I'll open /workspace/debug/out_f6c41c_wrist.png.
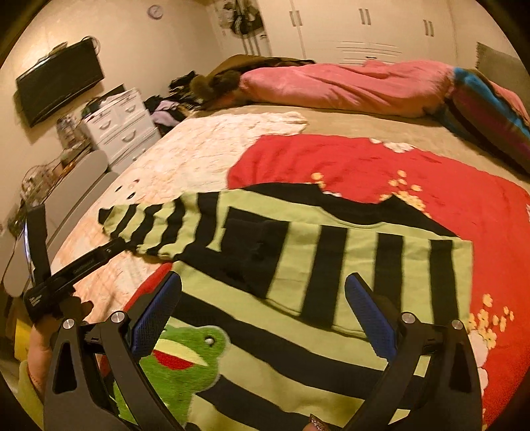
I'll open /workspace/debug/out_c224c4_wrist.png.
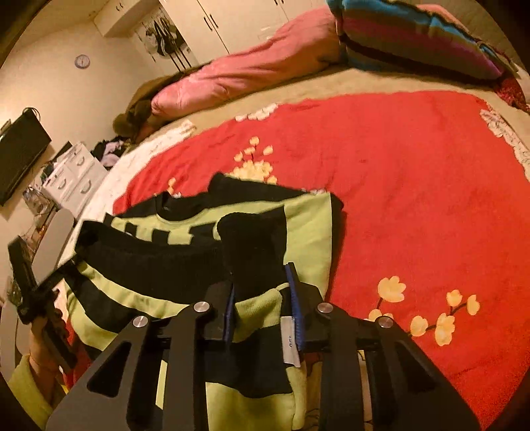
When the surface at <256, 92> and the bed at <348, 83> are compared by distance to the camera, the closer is the bed at <348, 83>.
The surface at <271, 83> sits 55.0cm from the camera.
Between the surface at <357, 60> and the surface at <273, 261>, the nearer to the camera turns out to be the surface at <273, 261>.
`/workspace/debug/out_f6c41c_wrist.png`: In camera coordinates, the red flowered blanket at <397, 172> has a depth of 33.3cm.
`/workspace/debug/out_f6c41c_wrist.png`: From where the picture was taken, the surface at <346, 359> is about 16.4cm away.
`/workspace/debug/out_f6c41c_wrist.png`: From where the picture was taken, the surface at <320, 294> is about 22.6cm away.
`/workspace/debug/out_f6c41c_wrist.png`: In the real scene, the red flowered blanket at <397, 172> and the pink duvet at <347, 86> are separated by 43.6cm, point to point.
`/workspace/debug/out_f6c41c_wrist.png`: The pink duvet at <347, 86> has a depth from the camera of 55.9cm.
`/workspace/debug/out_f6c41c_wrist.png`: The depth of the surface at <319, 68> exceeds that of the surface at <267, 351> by 47.3cm.
